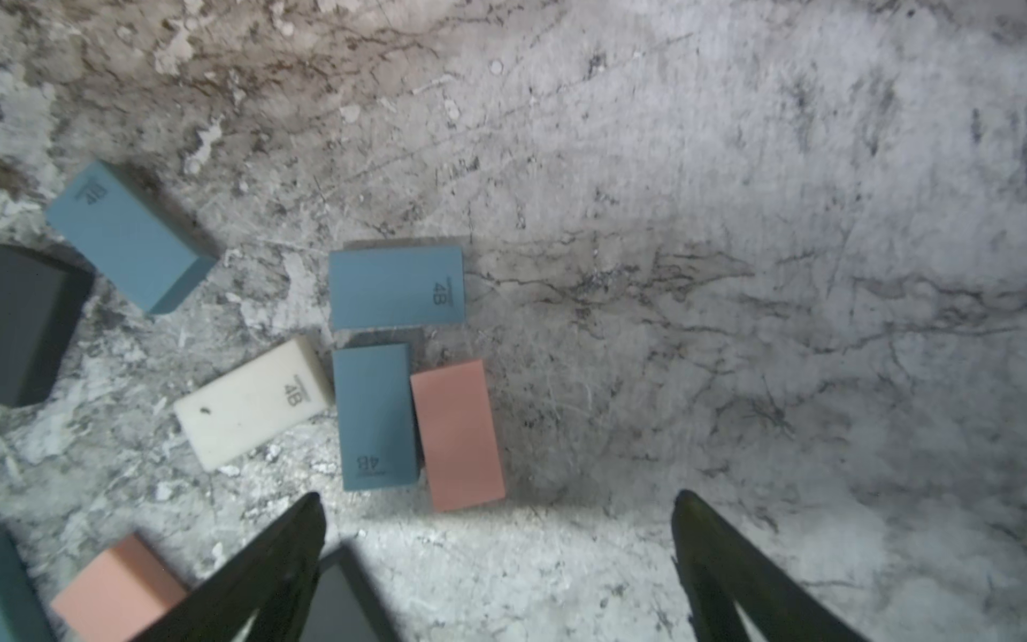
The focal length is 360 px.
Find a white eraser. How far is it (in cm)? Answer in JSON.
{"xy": [273, 393], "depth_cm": 12.0}
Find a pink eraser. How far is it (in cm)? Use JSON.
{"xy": [451, 391], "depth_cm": 12.2}
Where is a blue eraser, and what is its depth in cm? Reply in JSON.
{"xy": [108, 219], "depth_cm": 11.8}
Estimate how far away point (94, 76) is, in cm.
12.6
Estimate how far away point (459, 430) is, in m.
0.122
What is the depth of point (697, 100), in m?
0.137
